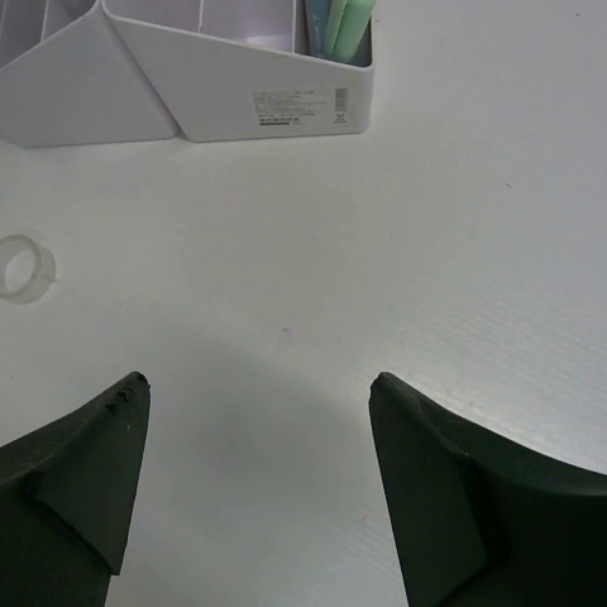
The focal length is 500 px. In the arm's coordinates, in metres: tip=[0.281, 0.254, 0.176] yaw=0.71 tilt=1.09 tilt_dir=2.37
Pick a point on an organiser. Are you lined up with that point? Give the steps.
Organiser: at (58, 72)
Where the gripper would land if lowered vertically: (312, 410)
Offset right in the picture ≈ -0.146 m
Offset up in the picture ≈ 0.210 m
Picture right, in the arm's axes = (cos(yaw), sin(yaw)) = (cos(0.71), sin(0.71)) = (0.758, 0.652)
Picture up, in the arm's axes = (-sin(yaw), cos(yaw)) = (-0.652, 0.758)
Move = offset right * picture right + offset up * picture up = -0.146 * (0.758, 0.652) + 0.210 * (-0.652, 0.758) = (-0.248, 0.064) m
Target = tip + move = (0.281, 0.254) + (-0.248, 0.064) = (0.033, 0.318) m
Length of the move = sqrt((-0.248)^2 + 0.064^2) = 0.256 m
Lined up (within 0.02 m)? 0.256 >= 0.02, so no
